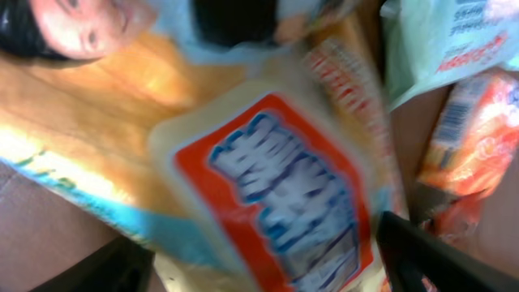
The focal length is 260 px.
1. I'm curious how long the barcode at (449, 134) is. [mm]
24mm.
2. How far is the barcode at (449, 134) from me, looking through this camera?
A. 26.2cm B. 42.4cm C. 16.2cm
C
